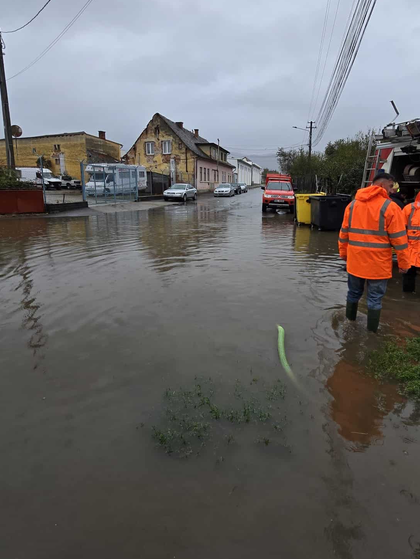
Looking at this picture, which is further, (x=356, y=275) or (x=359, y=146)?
(x=359, y=146)

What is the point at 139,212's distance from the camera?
20.7m

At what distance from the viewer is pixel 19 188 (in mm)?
17610

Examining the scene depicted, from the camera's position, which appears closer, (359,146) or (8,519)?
(8,519)

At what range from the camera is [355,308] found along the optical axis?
179 inches

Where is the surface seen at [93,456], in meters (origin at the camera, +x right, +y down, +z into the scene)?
(-0.72, 1.10, 2.58)

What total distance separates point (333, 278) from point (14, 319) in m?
4.91

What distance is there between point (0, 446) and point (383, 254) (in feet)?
12.2

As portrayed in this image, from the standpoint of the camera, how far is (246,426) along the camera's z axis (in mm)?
2790

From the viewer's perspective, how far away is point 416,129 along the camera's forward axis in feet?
21.9

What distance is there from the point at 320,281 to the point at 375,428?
399 centimetres

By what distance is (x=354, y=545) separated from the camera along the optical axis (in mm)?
1910

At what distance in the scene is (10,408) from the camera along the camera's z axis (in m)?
3.11

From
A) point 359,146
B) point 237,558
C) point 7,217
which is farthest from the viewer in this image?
point 359,146

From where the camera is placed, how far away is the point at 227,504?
7.15 feet

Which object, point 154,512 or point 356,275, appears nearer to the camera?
point 154,512

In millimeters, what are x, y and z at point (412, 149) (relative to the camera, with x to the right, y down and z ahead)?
(4252, -2744, 7554)

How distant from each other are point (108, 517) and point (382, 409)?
202 centimetres

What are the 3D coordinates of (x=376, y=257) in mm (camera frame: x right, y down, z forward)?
(1802, -239, 4019)

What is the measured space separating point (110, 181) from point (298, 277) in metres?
21.0

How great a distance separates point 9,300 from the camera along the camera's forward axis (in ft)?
18.7

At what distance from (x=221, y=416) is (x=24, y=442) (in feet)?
4.30

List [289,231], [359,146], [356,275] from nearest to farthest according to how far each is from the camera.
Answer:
[356,275] → [289,231] → [359,146]
